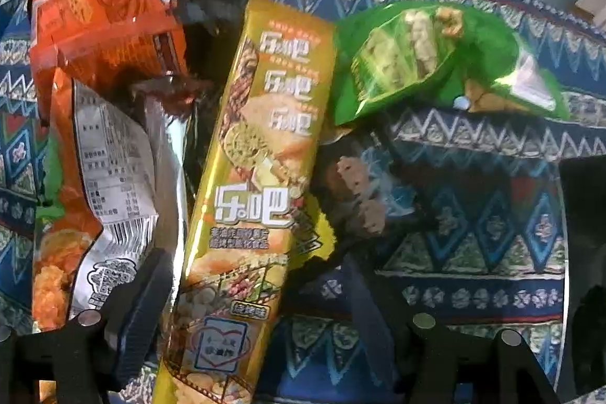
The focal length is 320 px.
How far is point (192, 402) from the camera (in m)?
0.104
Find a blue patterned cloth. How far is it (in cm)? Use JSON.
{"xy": [490, 270], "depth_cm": 13.7}
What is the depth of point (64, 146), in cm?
11.6
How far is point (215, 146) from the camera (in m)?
0.114
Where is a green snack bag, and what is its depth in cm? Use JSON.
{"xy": [394, 50], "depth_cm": 12.2}
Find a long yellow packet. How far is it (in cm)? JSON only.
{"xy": [261, 156], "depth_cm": 11.6}
